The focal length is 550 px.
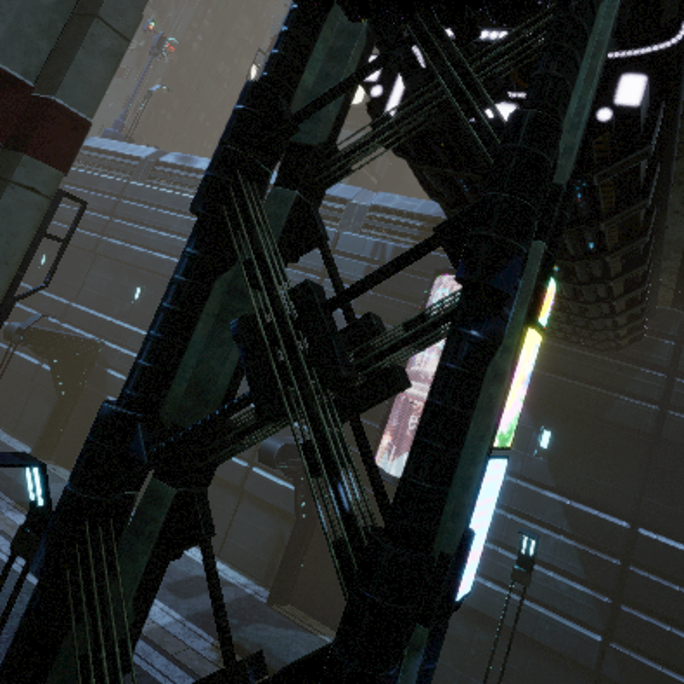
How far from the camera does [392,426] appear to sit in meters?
18.6

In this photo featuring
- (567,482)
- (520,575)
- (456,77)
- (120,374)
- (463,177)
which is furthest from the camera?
(120,374)

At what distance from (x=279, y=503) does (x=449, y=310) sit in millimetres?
16054

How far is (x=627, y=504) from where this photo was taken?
14719 millimetres

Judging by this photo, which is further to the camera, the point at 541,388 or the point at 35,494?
the point at 541,388

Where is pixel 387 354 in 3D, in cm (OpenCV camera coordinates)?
(44, 8, 508)

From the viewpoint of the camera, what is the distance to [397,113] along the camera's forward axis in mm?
5534

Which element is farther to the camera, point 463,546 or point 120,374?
point 120,374

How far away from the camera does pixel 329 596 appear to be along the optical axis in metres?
18.4

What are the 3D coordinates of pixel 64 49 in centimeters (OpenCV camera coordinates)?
(-503, -546, 1042)

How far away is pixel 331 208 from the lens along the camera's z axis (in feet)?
71.6

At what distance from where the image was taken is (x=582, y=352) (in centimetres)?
1569

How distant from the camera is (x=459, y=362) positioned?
11.8 feet

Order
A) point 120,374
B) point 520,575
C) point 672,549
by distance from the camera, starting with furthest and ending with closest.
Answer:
point 120,374 > point 672,549 > point 520,575

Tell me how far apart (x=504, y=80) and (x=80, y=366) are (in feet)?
74.9

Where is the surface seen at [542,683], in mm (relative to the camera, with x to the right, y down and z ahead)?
(5350, 8715, 15148)

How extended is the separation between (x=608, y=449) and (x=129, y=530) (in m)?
13.4

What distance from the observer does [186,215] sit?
81.2 ft

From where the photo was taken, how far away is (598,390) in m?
15.3

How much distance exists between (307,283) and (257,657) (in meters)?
3.22

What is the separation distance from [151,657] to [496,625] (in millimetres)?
8588

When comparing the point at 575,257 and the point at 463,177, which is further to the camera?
the point at 575,257

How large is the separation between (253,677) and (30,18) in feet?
33.7
